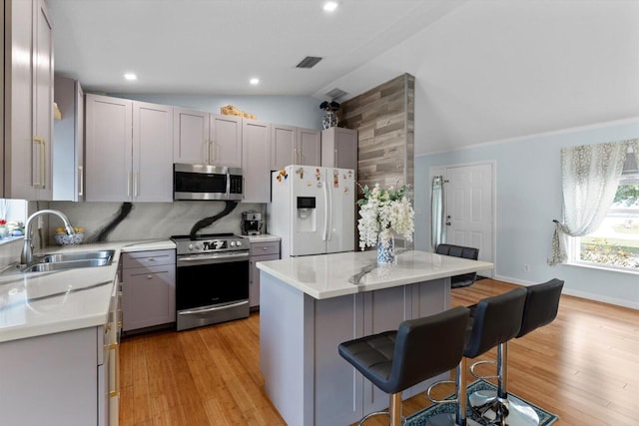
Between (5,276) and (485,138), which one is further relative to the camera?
(485,138)

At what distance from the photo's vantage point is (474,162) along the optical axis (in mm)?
5512

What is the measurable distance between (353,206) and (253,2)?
2.65 meters

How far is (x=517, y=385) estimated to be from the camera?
228cm

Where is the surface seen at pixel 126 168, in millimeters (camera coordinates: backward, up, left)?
(-3238, 467, 2008)

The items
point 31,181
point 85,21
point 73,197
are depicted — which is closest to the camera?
point 31,181

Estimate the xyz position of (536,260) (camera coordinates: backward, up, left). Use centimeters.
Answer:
(-473, -73, -330)

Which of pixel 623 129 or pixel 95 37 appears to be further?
pixel 623 129

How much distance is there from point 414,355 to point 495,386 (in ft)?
5.13

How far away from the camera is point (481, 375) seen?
2422mm

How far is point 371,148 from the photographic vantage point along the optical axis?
4.47 metres

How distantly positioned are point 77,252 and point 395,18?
3509 mm

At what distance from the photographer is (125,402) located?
2057 millimetres

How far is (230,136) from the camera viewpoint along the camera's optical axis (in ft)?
12.4

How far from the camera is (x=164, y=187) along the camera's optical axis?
11.3 ft

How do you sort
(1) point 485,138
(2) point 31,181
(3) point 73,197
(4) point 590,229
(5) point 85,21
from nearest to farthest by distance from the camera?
(2) point 31,181 < (5) point 85,21 < (3) point 73,197 < (4) point 590,229 < (1) point 485,138

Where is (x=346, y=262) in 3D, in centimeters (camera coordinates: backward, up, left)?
(-219, -35, -19)

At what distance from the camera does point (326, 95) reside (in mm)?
4809

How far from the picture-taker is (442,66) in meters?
3.78

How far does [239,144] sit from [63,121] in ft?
5.49

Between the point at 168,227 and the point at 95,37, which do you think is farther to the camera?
the point at 168,227

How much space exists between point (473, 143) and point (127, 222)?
17.7 ft

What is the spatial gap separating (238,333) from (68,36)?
2830 millimetres
